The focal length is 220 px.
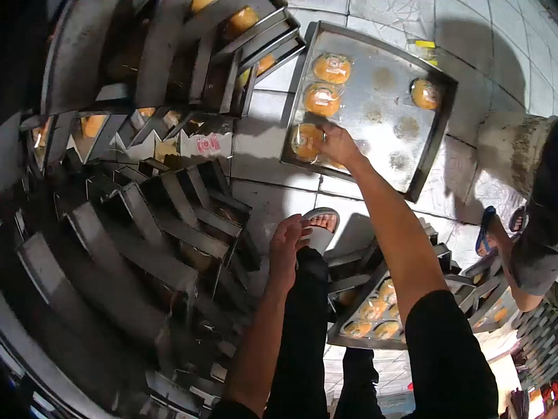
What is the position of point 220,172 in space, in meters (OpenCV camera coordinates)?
(-0.196, -0.123, 0.693)

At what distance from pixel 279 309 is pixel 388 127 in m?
0.58

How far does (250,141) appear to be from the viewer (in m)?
0.65

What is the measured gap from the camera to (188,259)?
17.32 inches

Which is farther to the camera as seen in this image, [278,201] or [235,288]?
[278,201]

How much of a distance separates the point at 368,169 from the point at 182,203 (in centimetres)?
42.7

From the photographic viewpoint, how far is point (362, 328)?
26.90 inches

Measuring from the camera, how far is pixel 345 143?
43.1 centimetres

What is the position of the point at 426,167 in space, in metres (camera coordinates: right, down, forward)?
(0.464, -0.135, 0.552)

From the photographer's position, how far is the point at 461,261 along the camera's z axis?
68.8 centimetres

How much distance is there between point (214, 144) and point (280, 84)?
1.089 feet

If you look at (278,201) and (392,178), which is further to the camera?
(278,201)

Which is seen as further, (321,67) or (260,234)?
(260,234)

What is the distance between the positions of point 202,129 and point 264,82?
28.6 centimetres

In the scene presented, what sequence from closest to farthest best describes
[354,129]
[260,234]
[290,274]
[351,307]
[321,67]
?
1. [290,274]
2. [321,67]
3. [354,129]
4. [351,307]
5. [260,234]

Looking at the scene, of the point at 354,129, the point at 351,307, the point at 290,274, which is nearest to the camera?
the point at 290,274

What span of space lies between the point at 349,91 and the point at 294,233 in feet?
1.42

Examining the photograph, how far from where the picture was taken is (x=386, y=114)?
0.55 metres

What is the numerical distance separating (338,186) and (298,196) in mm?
136

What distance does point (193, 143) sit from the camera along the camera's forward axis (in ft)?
2.24

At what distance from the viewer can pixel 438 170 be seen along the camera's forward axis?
579 mm

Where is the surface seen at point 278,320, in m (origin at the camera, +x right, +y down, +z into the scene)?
(-0.004, 0.215, 0.377)

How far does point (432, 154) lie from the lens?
53.1cm
